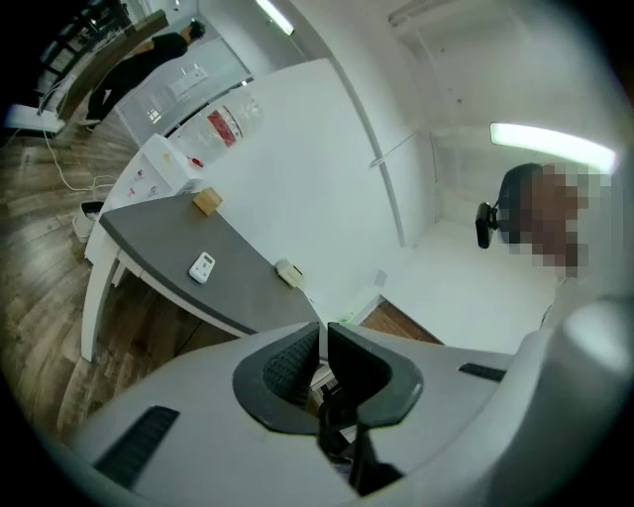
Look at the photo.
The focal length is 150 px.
Work out how far point [353, 131] is from the tan box at [207, 202]. Answer in inches. Digits only.
Answer:
47.3
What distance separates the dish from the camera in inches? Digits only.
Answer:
Not in this picture
